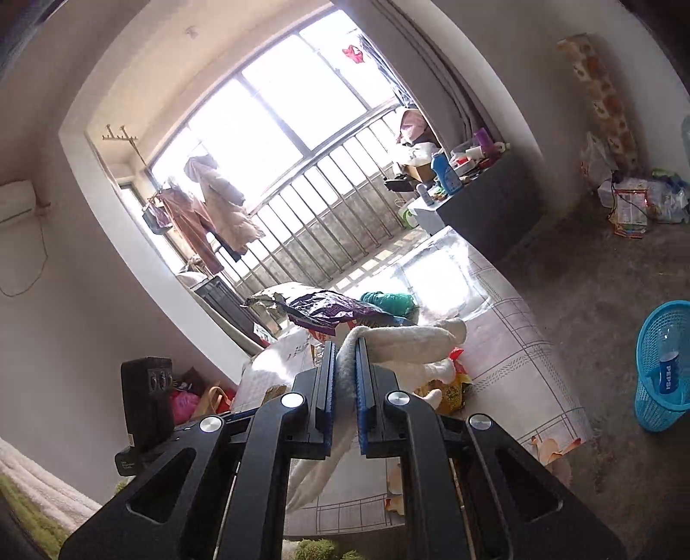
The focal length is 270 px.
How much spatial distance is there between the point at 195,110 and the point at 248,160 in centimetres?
94.7

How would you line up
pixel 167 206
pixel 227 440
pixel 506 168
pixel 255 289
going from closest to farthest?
pixel 227 440
pixel 506 168
pixel 167 206
pixel 255 289

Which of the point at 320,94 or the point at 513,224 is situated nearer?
the point at 513,224

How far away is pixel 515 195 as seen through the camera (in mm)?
1060

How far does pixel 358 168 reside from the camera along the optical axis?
2320 mm

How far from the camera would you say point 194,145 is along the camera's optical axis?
7.542 ft

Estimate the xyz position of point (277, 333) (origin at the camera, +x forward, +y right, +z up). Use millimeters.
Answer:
(2476, -627, -475)

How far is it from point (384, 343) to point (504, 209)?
1281 millimetres

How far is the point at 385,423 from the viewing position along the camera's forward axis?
0.232 ft

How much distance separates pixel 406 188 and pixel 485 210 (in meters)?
0.94

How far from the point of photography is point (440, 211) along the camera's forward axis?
3.434ft

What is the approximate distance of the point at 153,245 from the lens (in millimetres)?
1443

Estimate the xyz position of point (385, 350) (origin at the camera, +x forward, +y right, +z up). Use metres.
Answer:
(0.129, 0.021, -0.033)

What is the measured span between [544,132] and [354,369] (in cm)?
143.2

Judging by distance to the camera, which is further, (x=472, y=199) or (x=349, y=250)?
(x=349, y=250)

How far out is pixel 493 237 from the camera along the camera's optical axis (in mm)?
1122

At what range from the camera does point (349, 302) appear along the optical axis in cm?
33.3

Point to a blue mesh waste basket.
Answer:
(662, 366)

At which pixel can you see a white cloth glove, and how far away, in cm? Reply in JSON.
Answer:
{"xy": [401, 340], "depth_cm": 13.2}
